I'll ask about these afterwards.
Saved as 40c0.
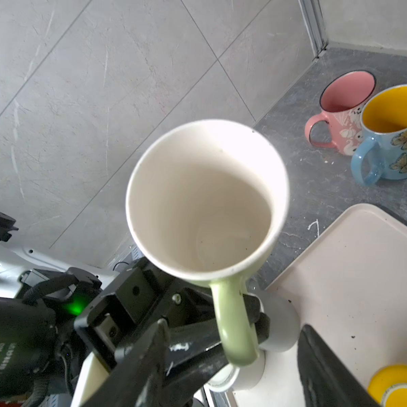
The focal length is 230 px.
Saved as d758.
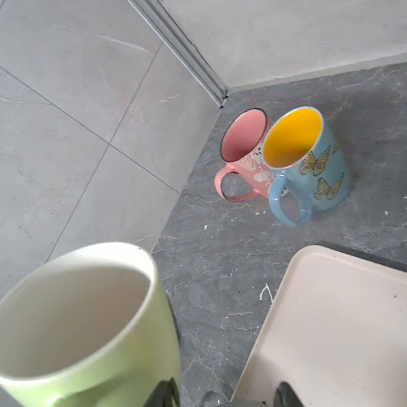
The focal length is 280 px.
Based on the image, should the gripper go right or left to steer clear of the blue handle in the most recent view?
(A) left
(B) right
A
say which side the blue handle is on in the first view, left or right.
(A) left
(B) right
B
